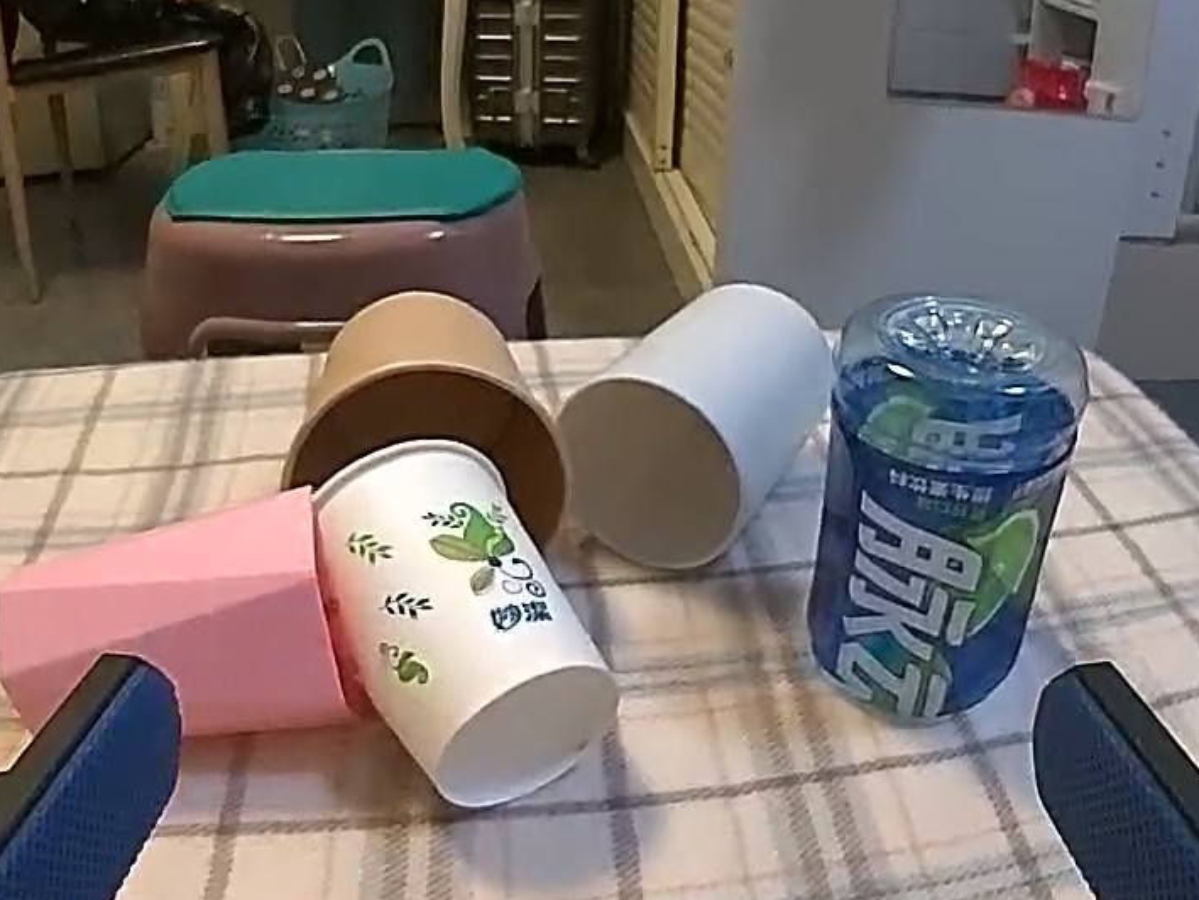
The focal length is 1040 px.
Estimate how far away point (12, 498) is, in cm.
37.2
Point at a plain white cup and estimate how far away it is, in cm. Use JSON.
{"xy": [695, 447], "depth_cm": 32.5}
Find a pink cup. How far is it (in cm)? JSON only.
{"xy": [171, 628], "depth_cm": 24.7}
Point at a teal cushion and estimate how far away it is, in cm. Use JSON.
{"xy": [345, 186], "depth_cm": 86.1}
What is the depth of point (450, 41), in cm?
230.0
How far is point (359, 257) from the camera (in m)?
0.78
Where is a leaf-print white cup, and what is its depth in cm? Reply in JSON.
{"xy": [467, 620], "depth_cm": 24.5}
